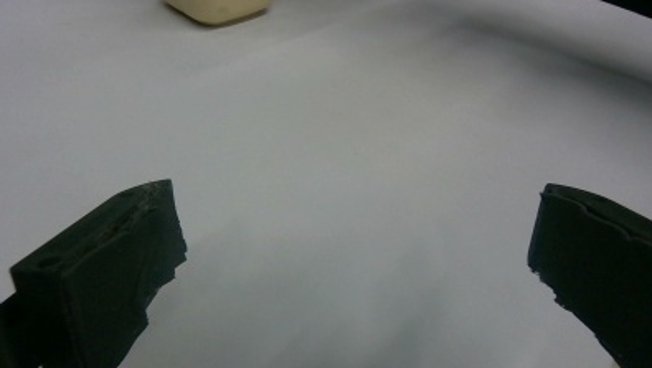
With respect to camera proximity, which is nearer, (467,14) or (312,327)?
(312,327)

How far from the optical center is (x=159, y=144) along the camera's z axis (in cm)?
19.9

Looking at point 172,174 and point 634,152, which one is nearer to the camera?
point 172,174

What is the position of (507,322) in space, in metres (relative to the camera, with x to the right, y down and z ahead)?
(0.079, 0.060, 0.156)

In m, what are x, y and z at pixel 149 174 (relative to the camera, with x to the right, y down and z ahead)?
(-0.092, -0.005, 0.184)

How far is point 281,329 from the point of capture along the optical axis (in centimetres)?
14.1

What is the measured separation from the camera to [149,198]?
0.07 metres

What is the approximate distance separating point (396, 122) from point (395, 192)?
62mm

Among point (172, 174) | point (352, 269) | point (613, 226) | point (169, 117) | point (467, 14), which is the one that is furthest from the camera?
point (467, 14)

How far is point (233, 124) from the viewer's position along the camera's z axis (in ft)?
0.71

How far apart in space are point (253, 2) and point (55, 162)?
20.3 cm

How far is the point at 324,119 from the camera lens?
232mm

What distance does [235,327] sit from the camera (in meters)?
0.14

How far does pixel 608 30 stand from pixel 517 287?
0.39 meters

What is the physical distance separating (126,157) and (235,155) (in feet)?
0.19

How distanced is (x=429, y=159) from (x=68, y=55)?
0.26 metres

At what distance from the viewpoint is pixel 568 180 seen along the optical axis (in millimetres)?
224

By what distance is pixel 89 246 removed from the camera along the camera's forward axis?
60 millimetres

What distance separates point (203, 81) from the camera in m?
0.24

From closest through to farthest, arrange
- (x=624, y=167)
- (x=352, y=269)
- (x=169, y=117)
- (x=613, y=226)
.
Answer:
1. (x=613, y=226)
2. (x=352, y=269)
3. (x=169, y=117)
4. (x=624, y=167)

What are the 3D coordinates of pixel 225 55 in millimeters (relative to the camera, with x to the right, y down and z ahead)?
(-77, -98, 269)

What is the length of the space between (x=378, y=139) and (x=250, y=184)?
0.284 ft

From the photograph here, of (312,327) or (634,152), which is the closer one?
(312,327)
